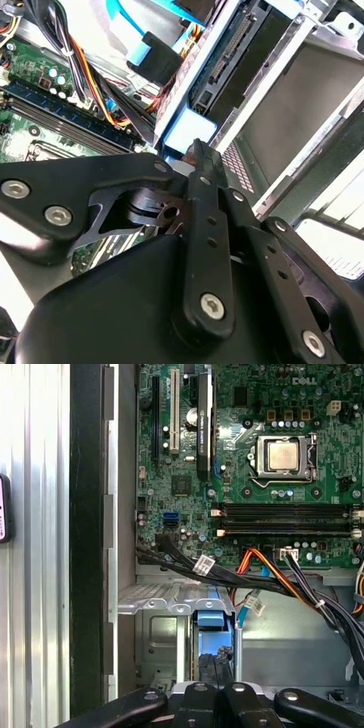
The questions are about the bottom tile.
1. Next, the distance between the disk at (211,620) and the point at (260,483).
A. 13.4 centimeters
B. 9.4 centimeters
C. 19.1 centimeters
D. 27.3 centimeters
C
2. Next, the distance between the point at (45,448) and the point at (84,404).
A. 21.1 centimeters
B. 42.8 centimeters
A
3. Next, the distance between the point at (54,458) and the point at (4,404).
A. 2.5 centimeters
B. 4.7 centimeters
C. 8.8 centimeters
C
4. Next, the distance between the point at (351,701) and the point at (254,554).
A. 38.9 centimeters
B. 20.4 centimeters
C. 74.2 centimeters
B
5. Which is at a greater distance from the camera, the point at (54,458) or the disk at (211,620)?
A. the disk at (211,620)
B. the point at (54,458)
B
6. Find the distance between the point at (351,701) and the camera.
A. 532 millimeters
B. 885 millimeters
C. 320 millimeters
C
